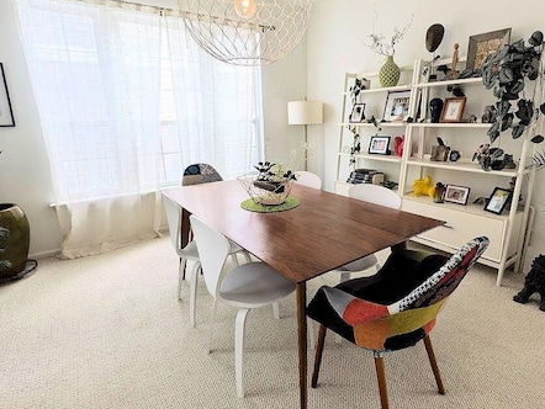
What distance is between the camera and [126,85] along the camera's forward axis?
307 centimetres

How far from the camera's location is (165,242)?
11.1 feet

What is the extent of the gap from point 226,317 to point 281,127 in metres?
2.69

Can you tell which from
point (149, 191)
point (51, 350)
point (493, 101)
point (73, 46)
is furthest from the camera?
point (149, 191)

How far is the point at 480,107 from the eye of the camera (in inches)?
97.2

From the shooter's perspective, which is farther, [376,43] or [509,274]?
[376,43]

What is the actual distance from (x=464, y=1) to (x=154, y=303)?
3.40m

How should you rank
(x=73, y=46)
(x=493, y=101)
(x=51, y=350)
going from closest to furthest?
(x=51, y=350) < (x=493, y=101) < (x=73, y=46)

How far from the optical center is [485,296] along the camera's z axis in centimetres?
218

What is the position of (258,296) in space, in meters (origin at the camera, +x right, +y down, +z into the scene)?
(-0.06, 0.43, 1.51)

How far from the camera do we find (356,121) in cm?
327

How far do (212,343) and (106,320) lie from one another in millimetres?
785

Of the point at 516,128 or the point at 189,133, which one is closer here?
the point at 516,128

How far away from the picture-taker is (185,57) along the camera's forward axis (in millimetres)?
3284

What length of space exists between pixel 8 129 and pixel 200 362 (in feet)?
8.41

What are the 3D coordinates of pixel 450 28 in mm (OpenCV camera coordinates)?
(1556, -1532, 2544)

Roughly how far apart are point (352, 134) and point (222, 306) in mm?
2465

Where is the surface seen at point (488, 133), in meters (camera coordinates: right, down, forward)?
(1.55, -0.51, 2.10)

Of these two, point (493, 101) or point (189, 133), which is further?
point (189, 133)

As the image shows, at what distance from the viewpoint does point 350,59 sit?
3.49 m

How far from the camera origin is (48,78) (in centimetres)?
276

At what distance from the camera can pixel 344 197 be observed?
2171mm

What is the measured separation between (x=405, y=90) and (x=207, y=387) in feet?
9.55
